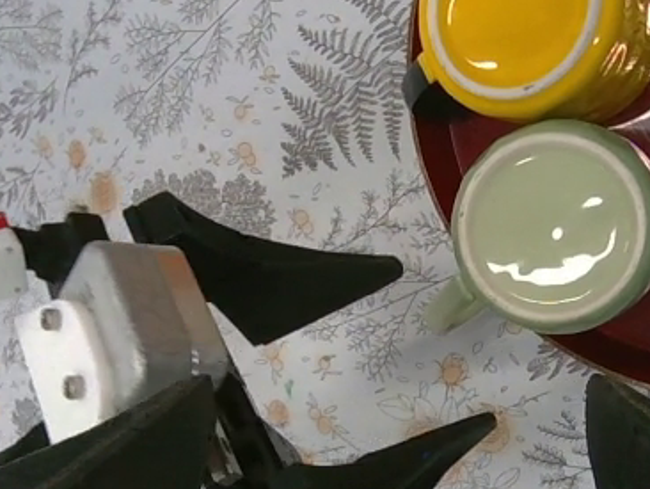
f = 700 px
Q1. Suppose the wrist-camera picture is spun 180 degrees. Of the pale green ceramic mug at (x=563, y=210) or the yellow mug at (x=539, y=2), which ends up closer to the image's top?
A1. The pale green ceramic mug

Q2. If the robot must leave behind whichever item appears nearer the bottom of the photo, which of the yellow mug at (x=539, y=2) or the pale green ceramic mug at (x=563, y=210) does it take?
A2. The yellow mug

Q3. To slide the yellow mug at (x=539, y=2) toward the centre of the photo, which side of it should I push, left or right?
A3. Right

